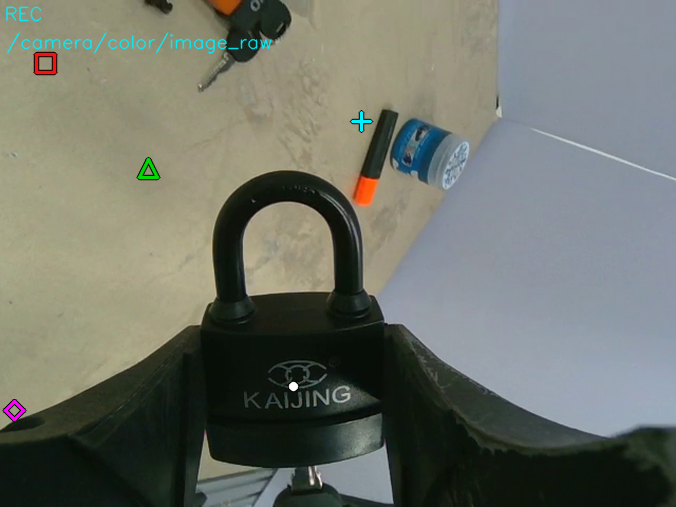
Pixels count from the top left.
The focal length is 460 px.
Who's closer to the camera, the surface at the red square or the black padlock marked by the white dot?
Looks like the black padlock marked by the white dot.
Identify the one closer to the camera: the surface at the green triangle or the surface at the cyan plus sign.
Going with the surface at the green triangle.
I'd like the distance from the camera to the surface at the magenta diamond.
About 11.3 in from the camera.
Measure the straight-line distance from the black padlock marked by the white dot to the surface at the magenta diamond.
Around 10.6 in, point to point.
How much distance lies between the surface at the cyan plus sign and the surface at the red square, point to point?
I'd say 11.8 in.
